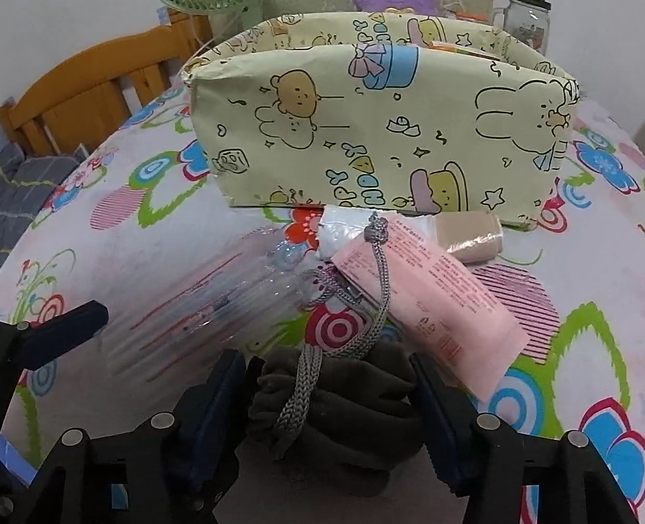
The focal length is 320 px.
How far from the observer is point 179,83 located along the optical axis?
446mm

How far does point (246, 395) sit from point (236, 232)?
0.113 m

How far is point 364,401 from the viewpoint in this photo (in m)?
0.095

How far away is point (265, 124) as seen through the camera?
150 millimetres

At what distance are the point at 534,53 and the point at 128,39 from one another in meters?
0.785

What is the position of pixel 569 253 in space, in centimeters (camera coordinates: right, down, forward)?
(15.1, -0.7, 15.6)

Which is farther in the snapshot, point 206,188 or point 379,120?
point 206,188

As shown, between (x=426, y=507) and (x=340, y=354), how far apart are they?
7.0cm

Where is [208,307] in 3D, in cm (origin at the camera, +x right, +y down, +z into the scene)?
(-5.0, 2.0, 13.5)

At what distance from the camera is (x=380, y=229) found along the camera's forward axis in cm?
14.9

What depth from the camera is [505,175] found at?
5.62 inches

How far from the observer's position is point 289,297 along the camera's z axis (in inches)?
6.22

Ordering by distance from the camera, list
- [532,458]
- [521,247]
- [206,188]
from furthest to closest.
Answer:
1. [206,188]
2. [521,247]
3. [532,458]

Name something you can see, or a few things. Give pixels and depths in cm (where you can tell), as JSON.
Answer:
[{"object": "beige roll", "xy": [473, 235], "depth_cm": 14.6}, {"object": "dark grey drawstring cloth pouch", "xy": [343, 419], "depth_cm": 8.7}, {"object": "flower-printed bedsheet", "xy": [644, 335]}, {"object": "bed", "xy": [616, 283]}, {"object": "pale yellow cartoon-printed box", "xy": [380, 124], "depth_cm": 13.8}, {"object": "pink plastic packet", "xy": [433, 294], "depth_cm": 13.2}]

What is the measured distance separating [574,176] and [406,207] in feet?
0.566

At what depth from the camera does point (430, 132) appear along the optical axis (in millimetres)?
135

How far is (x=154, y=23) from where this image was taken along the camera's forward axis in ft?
1.664

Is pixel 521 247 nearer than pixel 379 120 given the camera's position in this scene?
No
